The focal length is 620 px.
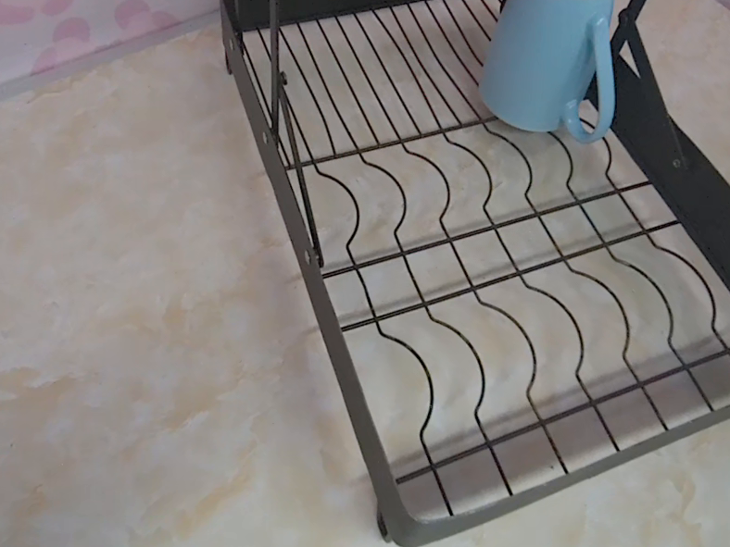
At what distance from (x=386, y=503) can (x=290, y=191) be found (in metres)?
0.18

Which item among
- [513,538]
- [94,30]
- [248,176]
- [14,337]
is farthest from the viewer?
[94,30]

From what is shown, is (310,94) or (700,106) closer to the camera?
(310,94)

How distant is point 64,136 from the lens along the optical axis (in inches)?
18.52

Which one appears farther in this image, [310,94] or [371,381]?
[310,94]

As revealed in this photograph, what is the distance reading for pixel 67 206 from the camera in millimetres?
439

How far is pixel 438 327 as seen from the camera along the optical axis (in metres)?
0.40

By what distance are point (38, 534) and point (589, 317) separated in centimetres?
34.6

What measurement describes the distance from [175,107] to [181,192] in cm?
8.2

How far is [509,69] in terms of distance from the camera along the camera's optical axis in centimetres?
46.0

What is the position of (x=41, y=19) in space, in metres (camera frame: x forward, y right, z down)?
(0.496, -0.267, -0.196)

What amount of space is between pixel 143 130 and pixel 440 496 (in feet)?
1.10

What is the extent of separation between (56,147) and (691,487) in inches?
19.15

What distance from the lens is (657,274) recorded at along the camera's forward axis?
436mm

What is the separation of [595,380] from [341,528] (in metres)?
0.18

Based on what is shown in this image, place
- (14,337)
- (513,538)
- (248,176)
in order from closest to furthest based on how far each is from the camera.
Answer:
(513,538)
(14,337)
(248,176)

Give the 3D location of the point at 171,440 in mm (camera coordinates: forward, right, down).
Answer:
(366, -113, 90)

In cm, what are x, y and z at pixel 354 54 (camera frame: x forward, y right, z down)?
(52.7, -1.0, -17.8)

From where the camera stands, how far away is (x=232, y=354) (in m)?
0.40

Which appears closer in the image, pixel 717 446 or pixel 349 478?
pixel 349 478

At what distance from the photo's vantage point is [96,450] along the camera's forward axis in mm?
358

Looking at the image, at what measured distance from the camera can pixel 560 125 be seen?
1.598ft

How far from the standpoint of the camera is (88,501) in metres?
0.34
